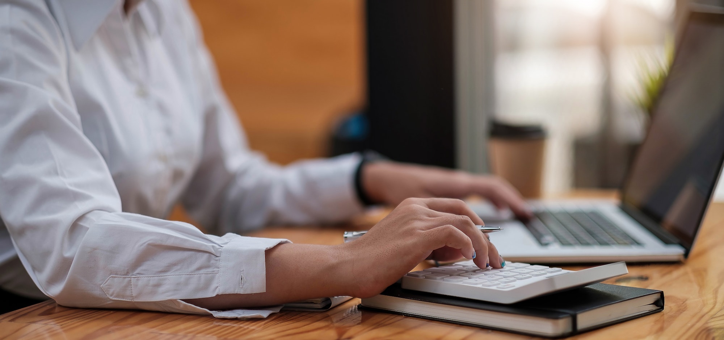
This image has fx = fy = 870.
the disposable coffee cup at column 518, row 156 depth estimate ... 114 centimetres
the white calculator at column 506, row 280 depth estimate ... 65 centimetres
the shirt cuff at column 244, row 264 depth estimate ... 68 centimetres
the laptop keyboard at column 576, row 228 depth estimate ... 90 centimetres
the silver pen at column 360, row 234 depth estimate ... 71 centimetres
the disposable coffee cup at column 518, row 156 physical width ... 8 centimetres
